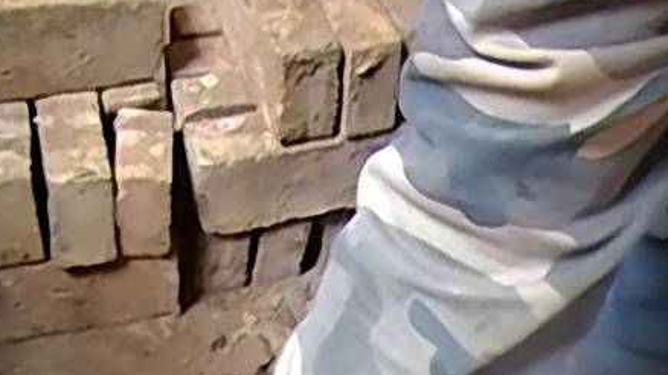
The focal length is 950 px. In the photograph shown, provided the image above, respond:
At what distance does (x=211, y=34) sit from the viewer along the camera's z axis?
3.526 feet

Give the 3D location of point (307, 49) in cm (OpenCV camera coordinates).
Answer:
(-2.4, -12.6, 86.5)

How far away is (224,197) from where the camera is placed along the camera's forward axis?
0.96 m

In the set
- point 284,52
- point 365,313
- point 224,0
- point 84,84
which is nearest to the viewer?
point 365,313

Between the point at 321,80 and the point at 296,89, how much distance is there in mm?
25

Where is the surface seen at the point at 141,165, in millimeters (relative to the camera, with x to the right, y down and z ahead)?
(-183, -21, 906)

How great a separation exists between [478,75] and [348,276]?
0.11 m

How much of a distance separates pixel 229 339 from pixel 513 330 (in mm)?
720

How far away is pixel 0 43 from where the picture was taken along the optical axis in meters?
0.92

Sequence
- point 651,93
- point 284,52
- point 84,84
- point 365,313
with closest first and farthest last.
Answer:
point 651,93, point 365,313, point 284,52, point 84,84

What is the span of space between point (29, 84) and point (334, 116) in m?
0.31

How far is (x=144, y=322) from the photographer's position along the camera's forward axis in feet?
3.44

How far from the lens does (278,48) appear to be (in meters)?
0.86

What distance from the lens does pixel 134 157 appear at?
91.3 centimetres

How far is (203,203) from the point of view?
967 millimetres

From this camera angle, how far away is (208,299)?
3.557ft

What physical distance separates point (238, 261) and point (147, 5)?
0.30 meters

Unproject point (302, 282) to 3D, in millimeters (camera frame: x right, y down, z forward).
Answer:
(-36, 108, 1088)

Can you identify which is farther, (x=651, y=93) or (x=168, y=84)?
(x=168, y=84)

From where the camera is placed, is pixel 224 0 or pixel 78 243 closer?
pixel 78 243

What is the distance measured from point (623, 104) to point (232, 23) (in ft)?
2.61

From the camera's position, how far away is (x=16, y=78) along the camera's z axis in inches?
36.77
